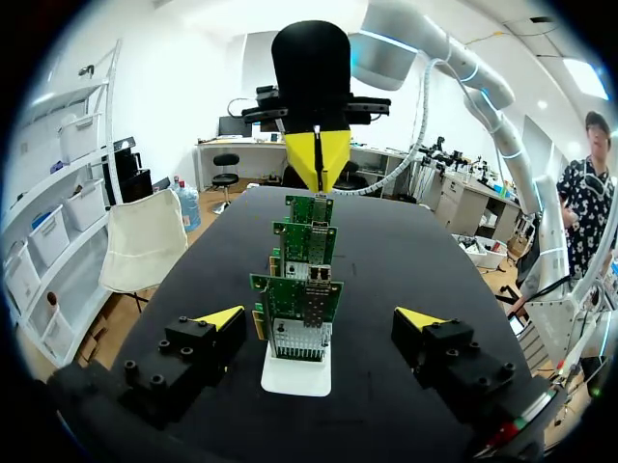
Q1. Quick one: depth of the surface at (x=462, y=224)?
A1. 168.6 centimetres

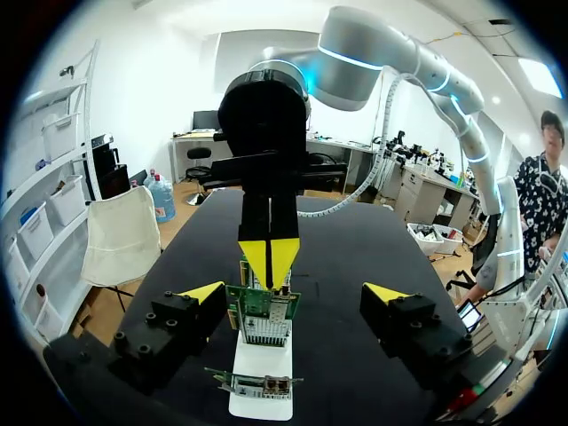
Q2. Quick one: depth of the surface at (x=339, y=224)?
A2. 53.5 centimetres

